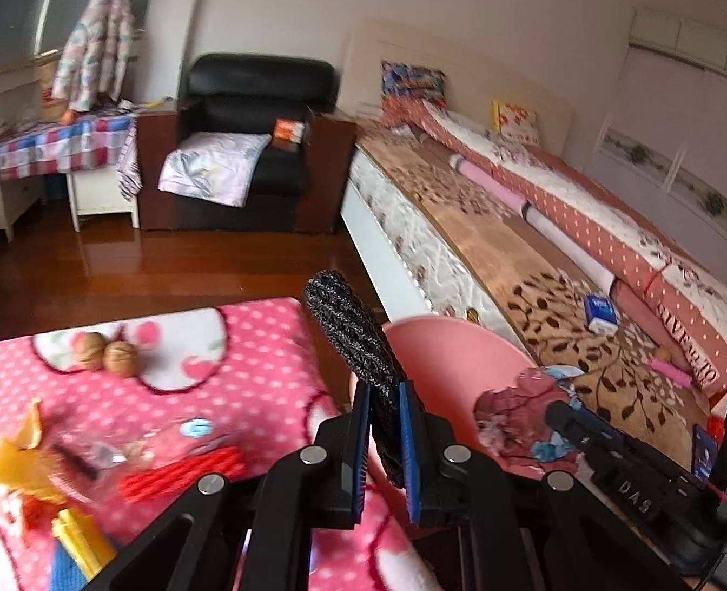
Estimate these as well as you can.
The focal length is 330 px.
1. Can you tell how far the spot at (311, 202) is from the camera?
139.5 cm
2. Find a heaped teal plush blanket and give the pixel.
heaped teal plush blanket not visible
